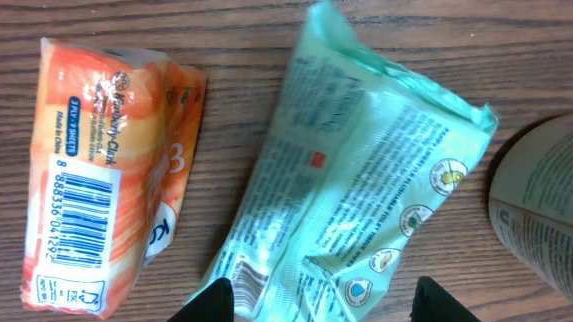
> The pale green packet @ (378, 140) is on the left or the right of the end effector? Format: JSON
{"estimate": "right"}
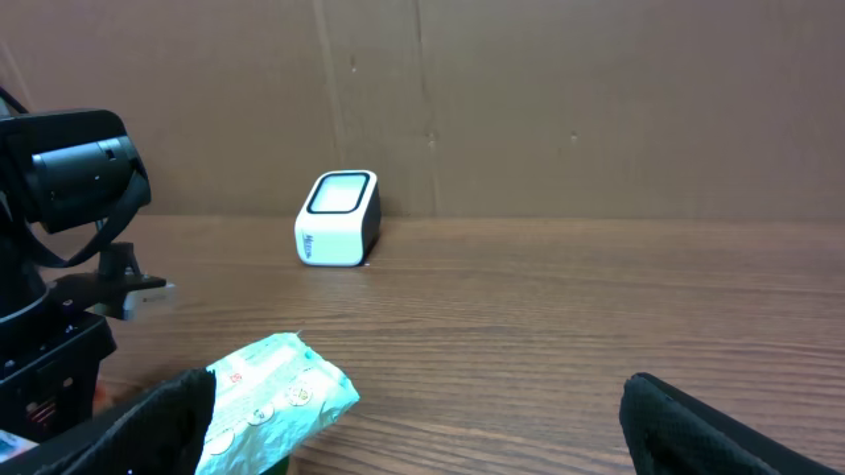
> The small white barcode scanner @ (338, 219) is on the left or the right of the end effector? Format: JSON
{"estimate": "left"}
